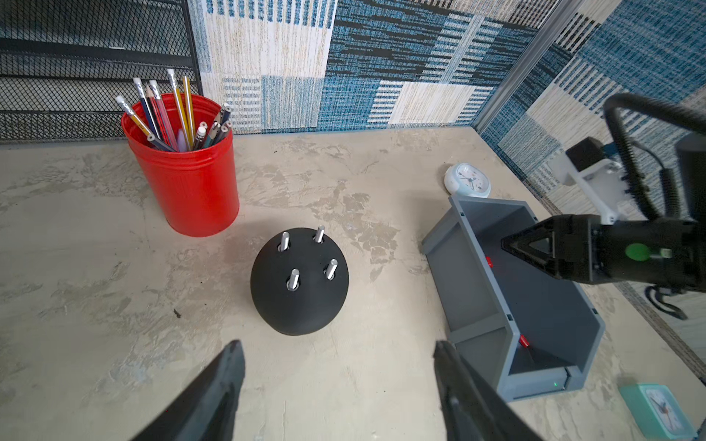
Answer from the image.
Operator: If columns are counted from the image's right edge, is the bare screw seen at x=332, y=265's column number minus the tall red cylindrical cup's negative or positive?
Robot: negative
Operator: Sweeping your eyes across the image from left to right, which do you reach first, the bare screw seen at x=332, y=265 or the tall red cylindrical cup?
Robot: the tall red cylindrical cup
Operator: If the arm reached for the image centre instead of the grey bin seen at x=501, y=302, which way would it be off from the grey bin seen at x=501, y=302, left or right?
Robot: left
